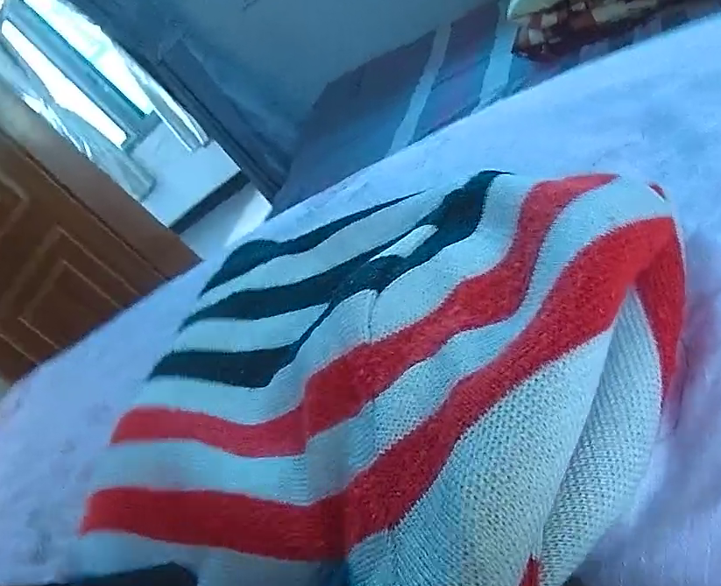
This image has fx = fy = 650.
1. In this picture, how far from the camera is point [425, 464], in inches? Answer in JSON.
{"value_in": 5}
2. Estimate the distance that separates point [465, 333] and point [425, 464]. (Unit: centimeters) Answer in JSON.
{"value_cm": 4}
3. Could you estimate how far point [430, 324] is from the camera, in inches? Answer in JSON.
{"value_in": 7}
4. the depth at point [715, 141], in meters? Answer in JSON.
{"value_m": 0.21}
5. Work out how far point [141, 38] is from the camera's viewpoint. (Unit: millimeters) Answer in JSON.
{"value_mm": 1793}
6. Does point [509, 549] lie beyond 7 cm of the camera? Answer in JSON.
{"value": true}
